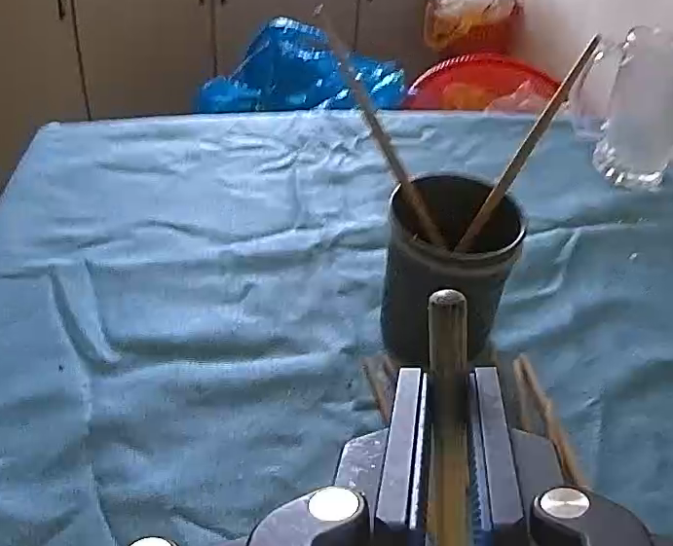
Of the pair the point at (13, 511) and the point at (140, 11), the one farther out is the point at (140, 11).
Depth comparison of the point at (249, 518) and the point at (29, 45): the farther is the point at (29, 45).
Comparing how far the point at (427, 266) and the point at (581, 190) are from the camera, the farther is the point at (581, 190).
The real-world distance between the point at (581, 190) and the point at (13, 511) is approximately fifty-four centimetres.
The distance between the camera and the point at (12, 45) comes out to one hundred thirty-three centimetres.
